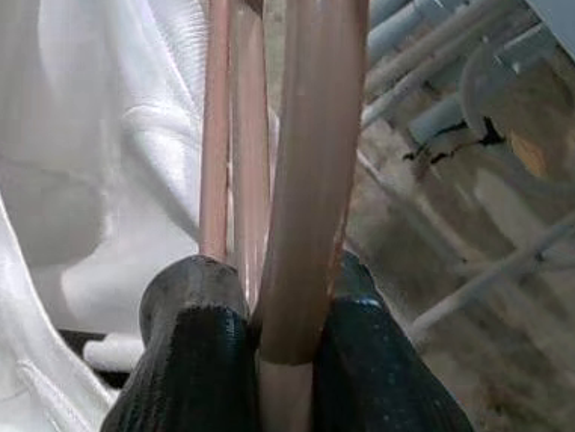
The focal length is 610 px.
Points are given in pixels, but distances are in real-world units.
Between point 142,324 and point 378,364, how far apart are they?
0.03 metres

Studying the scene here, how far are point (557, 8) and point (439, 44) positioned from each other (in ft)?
1.18

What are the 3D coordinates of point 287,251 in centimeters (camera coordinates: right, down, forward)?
(0.0, 0.4, 6.4)

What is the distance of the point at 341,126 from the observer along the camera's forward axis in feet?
0.20

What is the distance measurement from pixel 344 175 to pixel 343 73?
1.0 centimetres

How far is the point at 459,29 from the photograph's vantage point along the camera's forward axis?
0.76 meters

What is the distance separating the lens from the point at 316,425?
0.214ft

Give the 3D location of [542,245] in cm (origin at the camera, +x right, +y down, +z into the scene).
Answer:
(37.2, 4.4, 95.8)

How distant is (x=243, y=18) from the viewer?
121 millimetres

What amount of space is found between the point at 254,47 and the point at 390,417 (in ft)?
0.26

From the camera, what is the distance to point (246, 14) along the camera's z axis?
12.2 centimetres

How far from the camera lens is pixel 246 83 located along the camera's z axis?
0.11m

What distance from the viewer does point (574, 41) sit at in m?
0.45

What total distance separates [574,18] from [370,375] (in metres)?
0.45

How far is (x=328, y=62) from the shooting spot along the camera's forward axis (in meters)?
0.06

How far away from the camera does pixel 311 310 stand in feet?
0.22

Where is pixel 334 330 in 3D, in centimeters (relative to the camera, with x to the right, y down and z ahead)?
(0.5, 1.3, 6.9)
